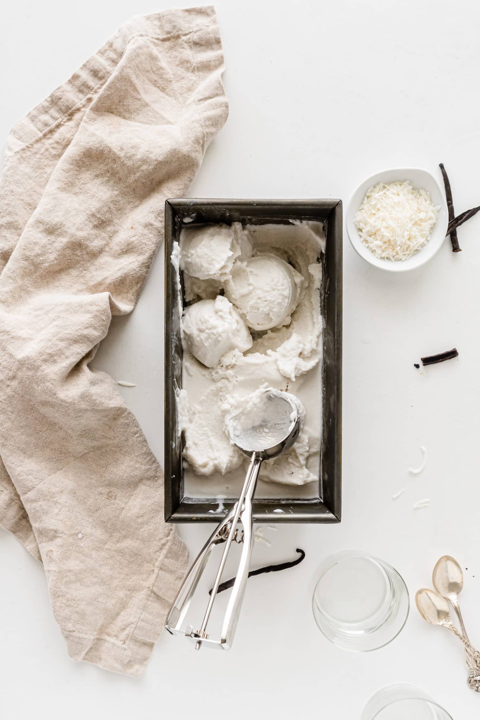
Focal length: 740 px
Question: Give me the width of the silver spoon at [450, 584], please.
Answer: approximately 0.024 m

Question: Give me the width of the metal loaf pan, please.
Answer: approximately 0.126 m

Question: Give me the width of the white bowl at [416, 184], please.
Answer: approximately 0.084 m

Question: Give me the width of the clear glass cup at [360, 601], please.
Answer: approximately 0.079 m

